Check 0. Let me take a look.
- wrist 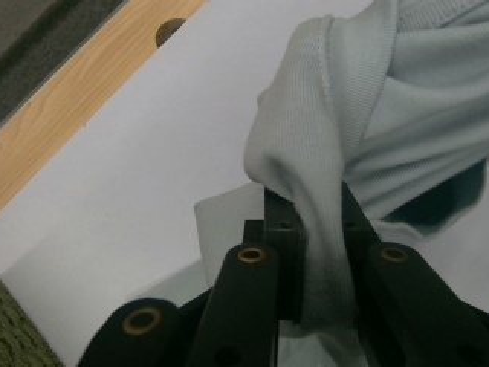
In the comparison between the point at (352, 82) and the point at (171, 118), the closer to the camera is the point at (352, 82).
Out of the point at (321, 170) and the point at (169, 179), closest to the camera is the point at (321, 170).
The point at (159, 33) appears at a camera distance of 15.8 in.
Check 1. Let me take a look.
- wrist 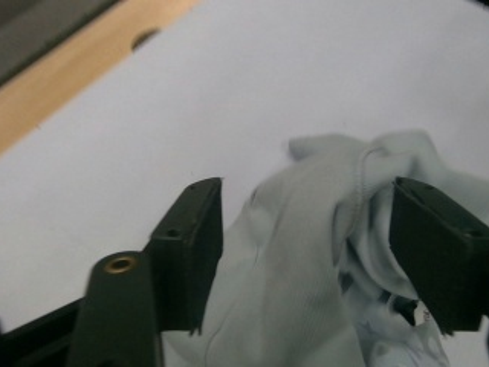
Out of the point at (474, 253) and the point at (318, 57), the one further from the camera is the point at (318, 57).
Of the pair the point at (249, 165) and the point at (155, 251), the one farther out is the point at (249, 165).
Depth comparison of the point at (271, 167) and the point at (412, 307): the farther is the point at (271, 167).
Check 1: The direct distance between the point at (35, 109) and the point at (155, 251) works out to 14.2 in.
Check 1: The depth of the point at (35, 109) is 14.2 in.
